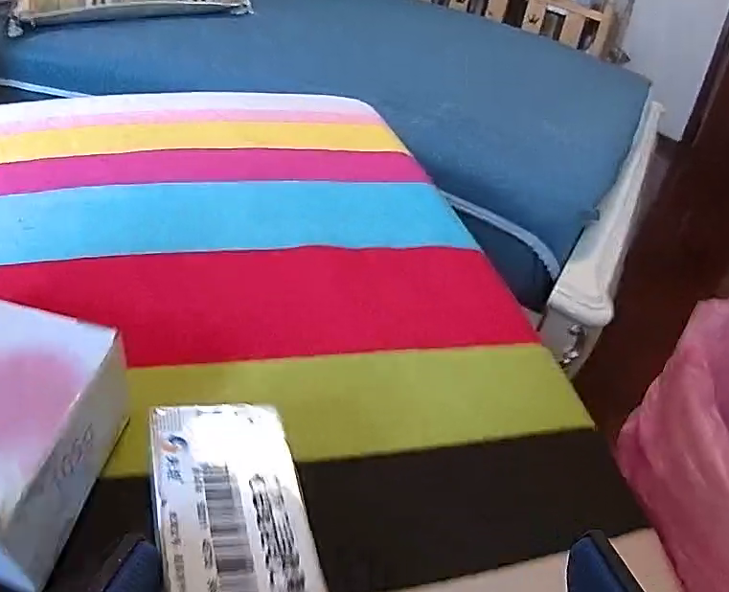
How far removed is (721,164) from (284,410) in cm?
379.5

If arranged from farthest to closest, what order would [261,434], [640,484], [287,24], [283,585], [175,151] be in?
[287,24], [175,151], [640,484], [261,434], [283,585]

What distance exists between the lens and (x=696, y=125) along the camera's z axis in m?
3.178

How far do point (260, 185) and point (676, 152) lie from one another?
3.720m

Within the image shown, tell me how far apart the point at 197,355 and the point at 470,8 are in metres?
3.203

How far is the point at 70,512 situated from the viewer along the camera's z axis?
124mm

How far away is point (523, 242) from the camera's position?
721 mm

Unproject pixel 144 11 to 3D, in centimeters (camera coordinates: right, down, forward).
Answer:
(-47.8, -64.8, 114.5)

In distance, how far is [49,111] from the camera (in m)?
0.338

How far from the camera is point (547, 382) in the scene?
207mm

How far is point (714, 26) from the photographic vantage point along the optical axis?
9.709ft

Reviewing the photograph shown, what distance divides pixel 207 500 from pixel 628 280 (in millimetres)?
2042

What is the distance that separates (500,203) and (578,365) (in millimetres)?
231

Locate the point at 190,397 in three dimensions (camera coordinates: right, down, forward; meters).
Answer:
(-0.053, 0.030, 0.173)

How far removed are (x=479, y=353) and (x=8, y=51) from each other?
4.248 feet

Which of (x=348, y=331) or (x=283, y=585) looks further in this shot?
(x=348, y=331)

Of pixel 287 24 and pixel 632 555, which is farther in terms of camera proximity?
pixel 287 24

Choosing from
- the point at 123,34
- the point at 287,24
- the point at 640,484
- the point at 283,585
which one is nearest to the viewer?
the point at 283,585

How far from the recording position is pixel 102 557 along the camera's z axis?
0.411 ft

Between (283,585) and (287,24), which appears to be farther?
(287,24)

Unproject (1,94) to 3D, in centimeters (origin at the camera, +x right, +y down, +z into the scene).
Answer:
(-79.5, -48.2, 108.8)

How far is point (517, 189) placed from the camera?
0.727m

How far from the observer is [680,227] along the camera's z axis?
245.2cm
